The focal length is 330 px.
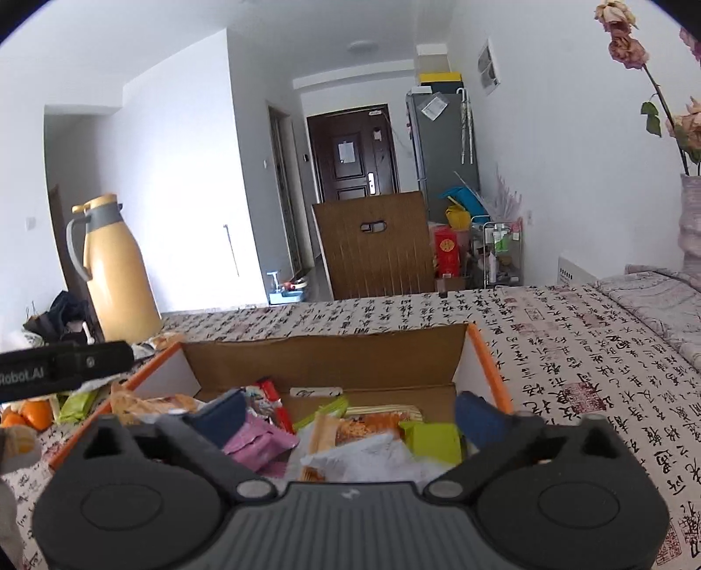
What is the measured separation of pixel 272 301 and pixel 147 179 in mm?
1795

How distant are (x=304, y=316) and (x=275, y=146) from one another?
3.36 meters

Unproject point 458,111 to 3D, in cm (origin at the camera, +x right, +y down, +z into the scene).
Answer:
(95.5, -183.4, 238.7)

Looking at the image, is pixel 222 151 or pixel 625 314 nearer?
pixel 625 314

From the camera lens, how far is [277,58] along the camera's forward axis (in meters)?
2.87

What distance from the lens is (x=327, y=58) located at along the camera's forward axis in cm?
310.1

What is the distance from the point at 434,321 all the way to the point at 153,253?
3.24 meters

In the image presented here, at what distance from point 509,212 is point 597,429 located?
223.3 cm

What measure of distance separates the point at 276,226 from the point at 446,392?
315.4 cm

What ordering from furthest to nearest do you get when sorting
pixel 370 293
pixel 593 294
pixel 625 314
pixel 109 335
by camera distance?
pixel 370 293 > pixel 109 335 > pixel 593 294 > pixel 625 314

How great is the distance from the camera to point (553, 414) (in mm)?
248

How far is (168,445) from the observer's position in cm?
7.1

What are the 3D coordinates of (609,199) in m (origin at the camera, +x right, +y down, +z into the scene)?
(0.868, -0.395, 0.787)

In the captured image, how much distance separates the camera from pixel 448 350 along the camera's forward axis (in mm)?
303

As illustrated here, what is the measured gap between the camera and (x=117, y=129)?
2.33 meters

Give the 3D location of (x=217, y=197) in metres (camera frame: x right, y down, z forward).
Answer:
(-1.167, -1.034, 2.533)

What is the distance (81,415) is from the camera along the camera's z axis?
31.5cm

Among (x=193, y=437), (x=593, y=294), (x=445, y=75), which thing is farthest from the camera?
(x=445, y=75)

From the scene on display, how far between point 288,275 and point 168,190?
1551 millimetres

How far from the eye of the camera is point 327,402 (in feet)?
1.07

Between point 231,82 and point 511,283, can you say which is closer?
point 511,283

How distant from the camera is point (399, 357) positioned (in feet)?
1.03

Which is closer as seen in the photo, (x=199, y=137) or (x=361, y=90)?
(x=199, y=137)
